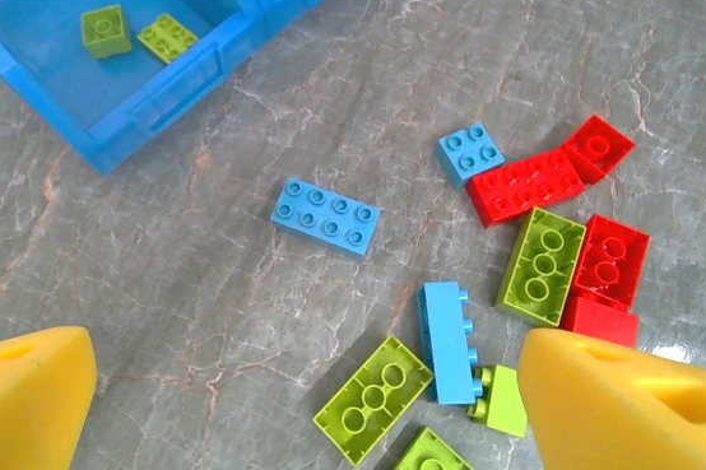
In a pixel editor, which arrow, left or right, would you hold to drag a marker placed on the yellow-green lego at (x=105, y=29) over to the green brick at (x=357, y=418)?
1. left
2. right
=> 2
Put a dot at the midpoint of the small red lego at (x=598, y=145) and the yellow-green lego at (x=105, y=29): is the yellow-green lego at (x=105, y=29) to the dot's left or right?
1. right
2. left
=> 2
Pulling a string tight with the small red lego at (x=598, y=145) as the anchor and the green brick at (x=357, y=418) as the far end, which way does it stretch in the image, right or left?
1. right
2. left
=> 2
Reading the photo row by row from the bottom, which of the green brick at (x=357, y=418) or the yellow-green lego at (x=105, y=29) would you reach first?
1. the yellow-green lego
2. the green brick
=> 2
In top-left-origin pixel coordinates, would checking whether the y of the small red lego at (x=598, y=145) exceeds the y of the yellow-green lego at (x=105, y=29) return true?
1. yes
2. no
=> 1
